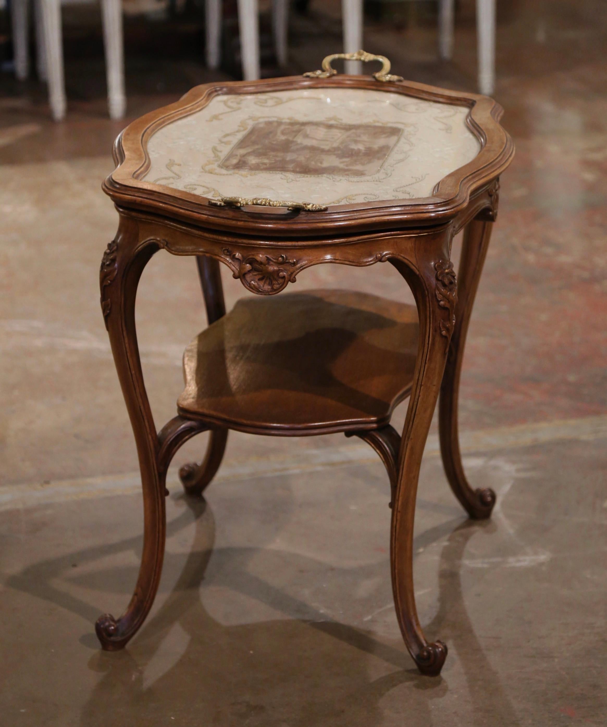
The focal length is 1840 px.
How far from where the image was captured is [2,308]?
18.8ft

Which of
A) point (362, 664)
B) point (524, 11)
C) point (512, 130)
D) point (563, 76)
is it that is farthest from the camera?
point (524, 11)

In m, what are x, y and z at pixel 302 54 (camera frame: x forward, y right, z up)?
(11.28, -0.01, 1.90)

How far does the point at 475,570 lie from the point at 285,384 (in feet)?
2.41

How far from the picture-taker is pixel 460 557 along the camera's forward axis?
3.77 m

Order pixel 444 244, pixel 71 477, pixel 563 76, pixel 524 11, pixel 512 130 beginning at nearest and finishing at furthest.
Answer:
pixel 444 244
pixel 71 477
pixel 512 130
pixel 563 76
pixel 524 11

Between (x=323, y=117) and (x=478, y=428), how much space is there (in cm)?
133

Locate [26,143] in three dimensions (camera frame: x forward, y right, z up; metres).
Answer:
(8.48, -1.28, 1.01)

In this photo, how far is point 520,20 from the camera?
512 inches

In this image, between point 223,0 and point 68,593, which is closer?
point 68,593

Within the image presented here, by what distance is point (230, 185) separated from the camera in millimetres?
2793

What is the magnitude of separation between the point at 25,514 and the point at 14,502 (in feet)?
0.28

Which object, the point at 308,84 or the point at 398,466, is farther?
the point at 308,84

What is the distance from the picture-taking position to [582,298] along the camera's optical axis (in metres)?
5.80

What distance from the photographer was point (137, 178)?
2.78 meters

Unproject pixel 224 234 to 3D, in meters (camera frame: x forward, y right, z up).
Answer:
(2.58, -0.11, 0.18)

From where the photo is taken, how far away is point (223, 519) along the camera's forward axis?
4.00m

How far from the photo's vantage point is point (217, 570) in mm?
3713

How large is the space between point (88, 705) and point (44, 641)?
12.1 inches

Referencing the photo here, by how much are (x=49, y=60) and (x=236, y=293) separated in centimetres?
343

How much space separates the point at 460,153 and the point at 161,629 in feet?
3.47

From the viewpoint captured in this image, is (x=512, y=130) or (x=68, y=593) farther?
(x=512, y=130)

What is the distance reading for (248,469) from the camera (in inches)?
170
